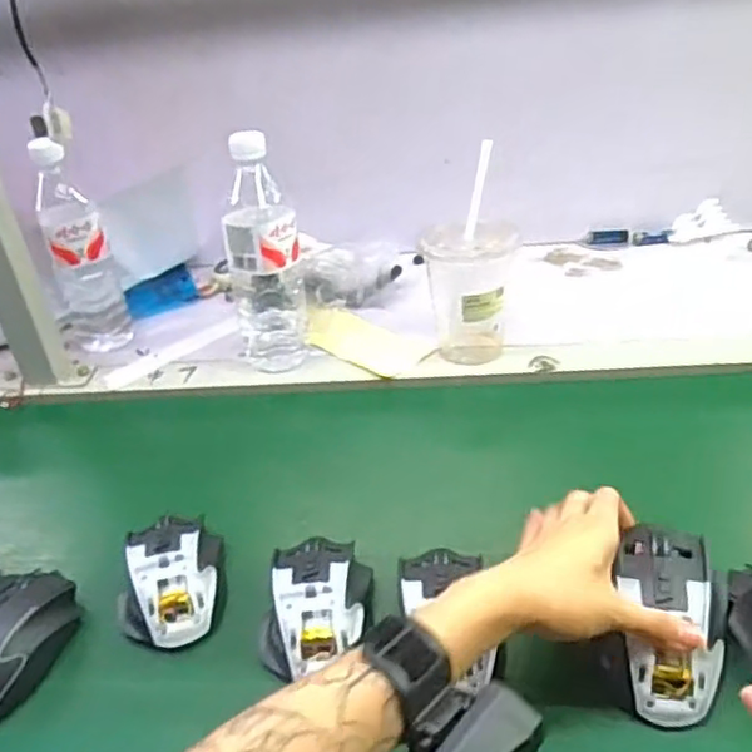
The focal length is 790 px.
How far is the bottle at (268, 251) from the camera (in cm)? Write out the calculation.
Endpoints: (249, 130), (275, 372)
True span ≈ 23.4 cm
Span in pixels = √((275 - 249)² + (372 - 130)²) = 243 px
Distance from the camera = focal length × true span / span in pixels = 790 × 23.4 / 243 = 76.1 cm
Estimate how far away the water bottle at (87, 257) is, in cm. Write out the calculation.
Endpoints: (45, 135), (109, 352)
True span ≈ 23.7 cm
Span in pixels = √((109 - 45)² + (352 - 135)²) = 226 px
Distance from the camera = focal length × true span / span in pixels = 790 × 23.7 / 226 = 82.8 cm
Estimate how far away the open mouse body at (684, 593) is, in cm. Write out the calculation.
Endpoints: (680, 532), (659, 729)
True span ≈ 11.7 cm
Span in pixels = √((680 - 659)² + (729 - 532)²) = 198 px
Distance from the camera = focal length × true span / span in pixels = 790 × 11.7 / 198 = 46.7 cm
